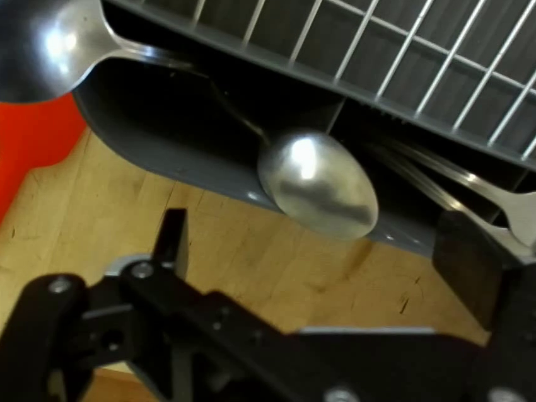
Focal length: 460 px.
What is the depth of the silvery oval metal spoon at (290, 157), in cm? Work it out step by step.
Real size ≈ 3.0 cm
Edge pixels: (267, 194), (309, 129)
Apparent size = √((309 - 267)² + (194 - 129)²) = 77 px
Depth = focal length · real size / apparent size = 460 · 3.0 / 77 = 17.9 cm
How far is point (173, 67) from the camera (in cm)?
18.3
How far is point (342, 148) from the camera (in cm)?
17.8
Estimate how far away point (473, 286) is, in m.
0.136
